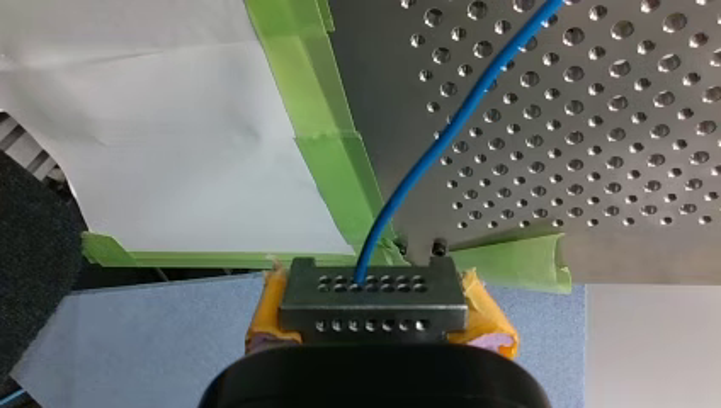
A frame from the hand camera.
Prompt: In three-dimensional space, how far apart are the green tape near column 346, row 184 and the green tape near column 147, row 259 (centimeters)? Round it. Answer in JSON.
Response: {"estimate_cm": 26}

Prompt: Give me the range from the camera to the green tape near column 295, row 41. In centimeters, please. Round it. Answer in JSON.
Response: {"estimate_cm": 27}

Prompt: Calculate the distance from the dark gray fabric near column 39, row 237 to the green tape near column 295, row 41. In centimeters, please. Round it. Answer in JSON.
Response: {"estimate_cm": 32}

